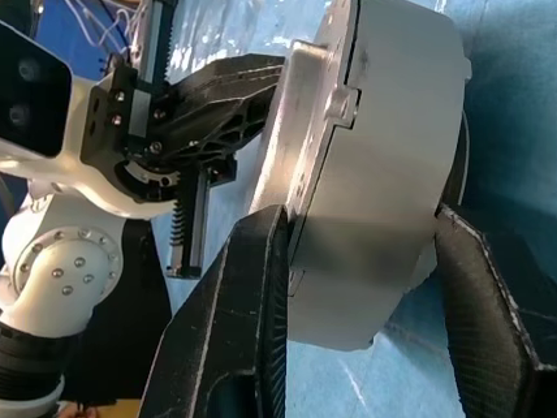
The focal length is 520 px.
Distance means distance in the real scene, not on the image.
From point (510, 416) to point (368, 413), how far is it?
9.1 centimetres

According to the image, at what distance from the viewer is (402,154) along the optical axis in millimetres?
89

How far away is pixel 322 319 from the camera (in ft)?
0.356

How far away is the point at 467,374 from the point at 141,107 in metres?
0.163

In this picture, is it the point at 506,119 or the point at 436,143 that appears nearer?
the point at 436,143

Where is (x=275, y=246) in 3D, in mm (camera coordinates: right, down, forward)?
(0, 6, 82)

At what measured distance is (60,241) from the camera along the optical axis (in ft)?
0.892

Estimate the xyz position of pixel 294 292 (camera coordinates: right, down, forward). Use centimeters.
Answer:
(0.3, 1.6, 10.3)

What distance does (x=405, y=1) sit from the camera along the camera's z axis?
0.342 feet

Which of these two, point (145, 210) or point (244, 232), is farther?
point (145, 210)

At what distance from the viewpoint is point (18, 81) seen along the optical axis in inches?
7.23

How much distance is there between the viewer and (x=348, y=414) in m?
0.159

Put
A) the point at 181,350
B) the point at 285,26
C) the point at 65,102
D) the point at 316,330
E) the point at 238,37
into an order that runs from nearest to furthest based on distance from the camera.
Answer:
1. the point at 181,350
2. the point at 316,330
3. the point at 65,102
4. the point at 285,26
5. the point at 238,37

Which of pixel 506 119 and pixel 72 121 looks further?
pixel 72 121

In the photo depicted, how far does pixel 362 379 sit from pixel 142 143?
0.119 meters

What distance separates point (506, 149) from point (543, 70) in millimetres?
19

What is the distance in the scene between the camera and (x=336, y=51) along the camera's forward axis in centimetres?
9.7

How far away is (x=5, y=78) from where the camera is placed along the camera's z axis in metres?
0.178

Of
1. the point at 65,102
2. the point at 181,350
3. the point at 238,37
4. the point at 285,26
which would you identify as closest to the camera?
the point at 181,350

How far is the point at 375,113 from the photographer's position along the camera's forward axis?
0.292 ft

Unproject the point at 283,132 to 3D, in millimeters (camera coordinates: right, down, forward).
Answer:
(1, -16, 104)

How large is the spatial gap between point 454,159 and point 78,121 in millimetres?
160

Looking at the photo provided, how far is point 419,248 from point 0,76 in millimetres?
155
